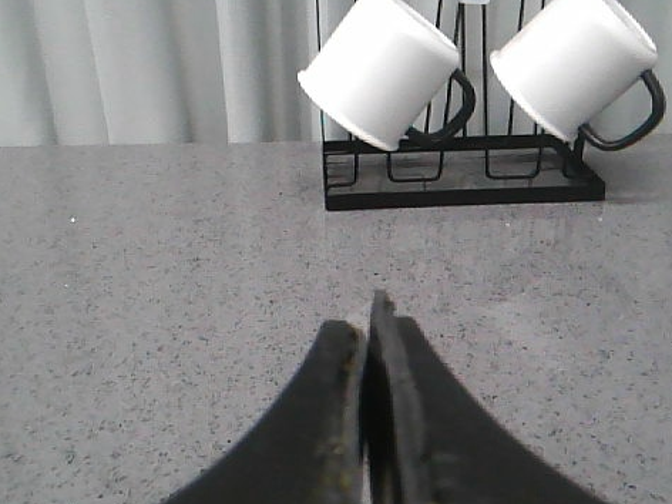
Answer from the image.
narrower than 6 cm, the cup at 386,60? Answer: No.
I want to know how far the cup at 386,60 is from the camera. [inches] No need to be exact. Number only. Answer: 19
